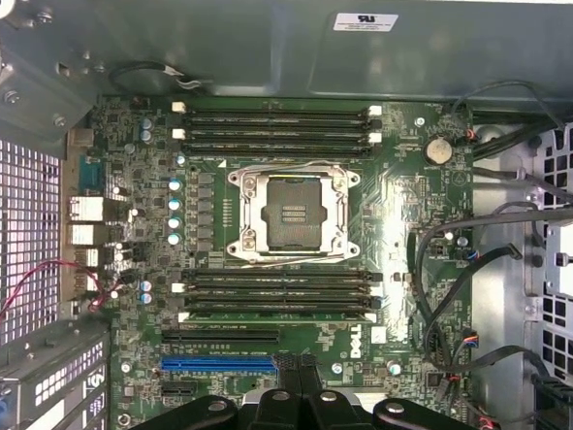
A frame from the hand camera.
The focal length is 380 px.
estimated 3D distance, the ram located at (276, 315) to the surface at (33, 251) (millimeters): 174
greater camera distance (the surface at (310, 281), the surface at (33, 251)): surface at (310, 281)
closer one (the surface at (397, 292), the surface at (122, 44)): surface at (122, 44)
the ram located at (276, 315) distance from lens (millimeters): 300
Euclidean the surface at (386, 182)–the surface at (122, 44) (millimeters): 209
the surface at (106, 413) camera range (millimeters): 287
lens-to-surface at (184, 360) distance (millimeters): 292
